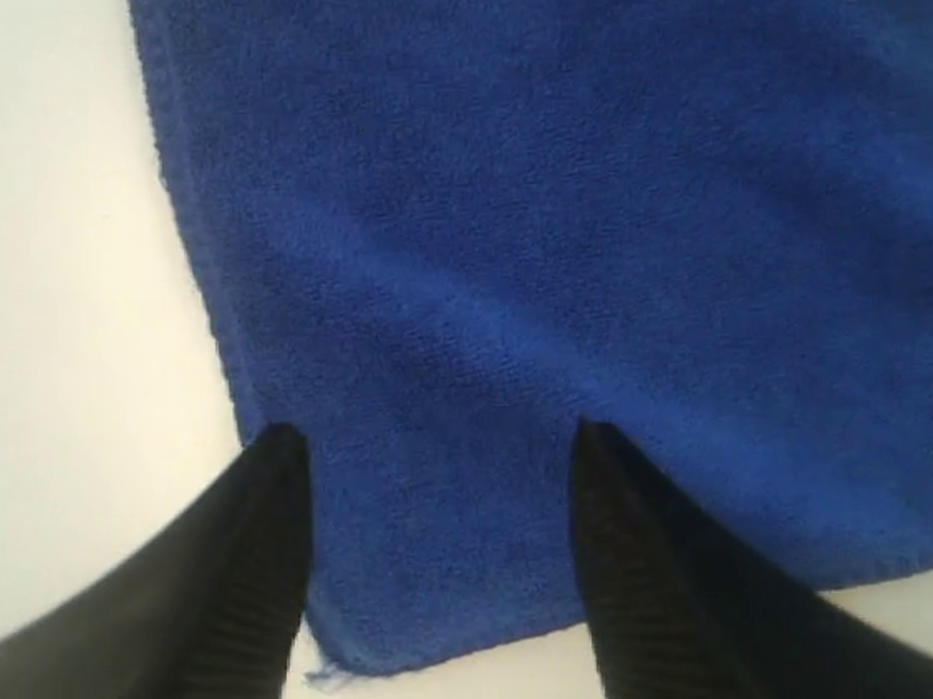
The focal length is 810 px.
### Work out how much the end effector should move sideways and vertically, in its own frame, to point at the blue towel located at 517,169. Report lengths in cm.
Move the gripper 1.7 cm right and 3.1 cm up.

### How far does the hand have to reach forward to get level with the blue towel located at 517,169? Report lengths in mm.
64 mm.

